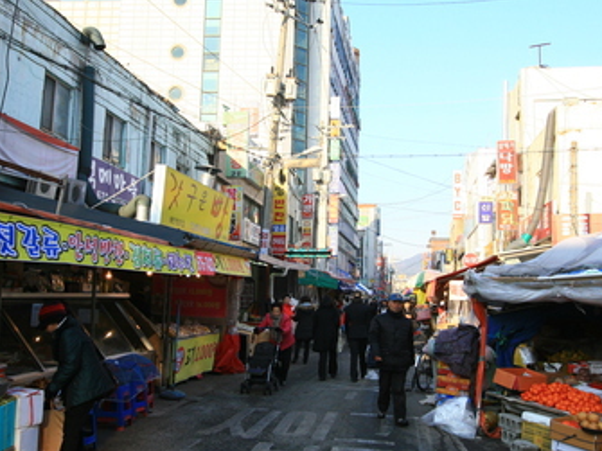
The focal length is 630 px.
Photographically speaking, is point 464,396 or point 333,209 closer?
point 464,396

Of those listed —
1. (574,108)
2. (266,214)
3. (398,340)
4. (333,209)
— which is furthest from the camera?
(333,209)

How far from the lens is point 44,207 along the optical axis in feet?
36.3

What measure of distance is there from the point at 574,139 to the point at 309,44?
3139cm

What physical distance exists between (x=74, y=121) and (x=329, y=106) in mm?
38853

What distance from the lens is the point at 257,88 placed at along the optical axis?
3981 cm

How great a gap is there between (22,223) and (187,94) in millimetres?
35184

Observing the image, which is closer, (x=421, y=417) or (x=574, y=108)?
(x=421, y=417)

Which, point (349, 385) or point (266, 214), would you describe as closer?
point (349, 385)

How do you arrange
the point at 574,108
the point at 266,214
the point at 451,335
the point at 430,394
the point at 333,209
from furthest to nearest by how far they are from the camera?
the point at 333,209 > the point at 266,214 > the point at 574,108 > the point at 430,394 > the point at 451,335

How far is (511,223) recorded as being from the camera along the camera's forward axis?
88.3 feet

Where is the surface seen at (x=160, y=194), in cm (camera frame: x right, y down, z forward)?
(-322, -70, 1431)

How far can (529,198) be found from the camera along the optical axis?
2516cm

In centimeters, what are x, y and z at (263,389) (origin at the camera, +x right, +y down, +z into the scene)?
(-76, 325, 1241)

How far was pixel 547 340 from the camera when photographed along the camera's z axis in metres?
11.2

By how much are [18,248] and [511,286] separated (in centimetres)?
693

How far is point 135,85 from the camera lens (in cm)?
1756

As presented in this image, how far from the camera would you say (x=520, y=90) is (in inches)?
1087

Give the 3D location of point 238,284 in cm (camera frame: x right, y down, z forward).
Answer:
(-165, 155, 1629)

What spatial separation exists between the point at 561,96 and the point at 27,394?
25005mm

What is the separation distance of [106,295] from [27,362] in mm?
2940

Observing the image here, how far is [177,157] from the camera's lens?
20818 mm

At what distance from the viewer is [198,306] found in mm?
15817
